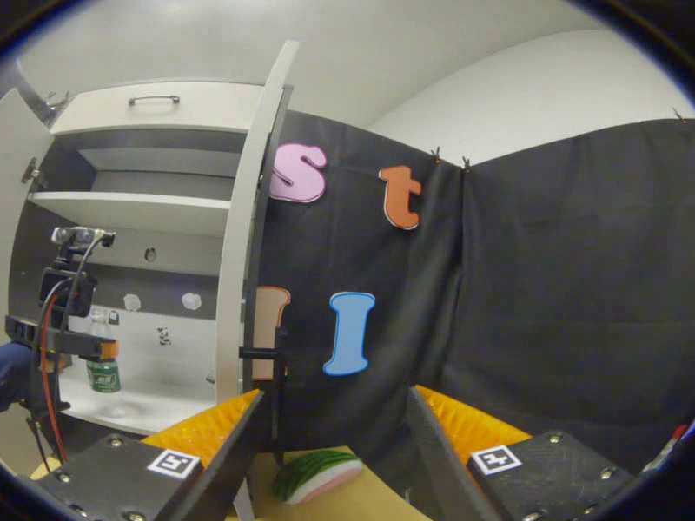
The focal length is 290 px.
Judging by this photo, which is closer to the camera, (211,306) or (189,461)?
(189,461)

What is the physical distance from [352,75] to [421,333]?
87.80 inches

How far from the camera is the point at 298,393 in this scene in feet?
2.565

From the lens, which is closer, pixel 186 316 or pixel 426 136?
pixel 186 316

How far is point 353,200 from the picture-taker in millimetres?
909

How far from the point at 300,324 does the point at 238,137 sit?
0.598 metres

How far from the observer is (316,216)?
856mm

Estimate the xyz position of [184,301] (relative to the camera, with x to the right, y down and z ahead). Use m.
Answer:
(-0.396, 0.109, 0.590)

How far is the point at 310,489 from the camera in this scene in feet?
1.681

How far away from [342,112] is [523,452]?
290.4 centimetres

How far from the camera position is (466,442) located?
8.0 cm

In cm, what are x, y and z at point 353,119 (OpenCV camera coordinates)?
(7.2, -162.9, 250.6)

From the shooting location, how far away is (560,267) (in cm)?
70.1

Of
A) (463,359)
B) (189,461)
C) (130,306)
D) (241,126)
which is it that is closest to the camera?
(189,461)

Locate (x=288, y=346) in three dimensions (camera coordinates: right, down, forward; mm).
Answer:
(-175, 292, 782)

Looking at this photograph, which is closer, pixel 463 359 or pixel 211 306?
pixel 211 306

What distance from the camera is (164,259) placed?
0.580m

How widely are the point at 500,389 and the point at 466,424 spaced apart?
90.1cm

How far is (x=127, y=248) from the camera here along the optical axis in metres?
0.538

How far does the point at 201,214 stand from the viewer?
1.367 ft

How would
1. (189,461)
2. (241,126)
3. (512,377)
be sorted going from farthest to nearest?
(512,377) > (241,126) > (189,461)

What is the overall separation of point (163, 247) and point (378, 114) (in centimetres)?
254.5

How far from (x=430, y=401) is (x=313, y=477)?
2.464 ft
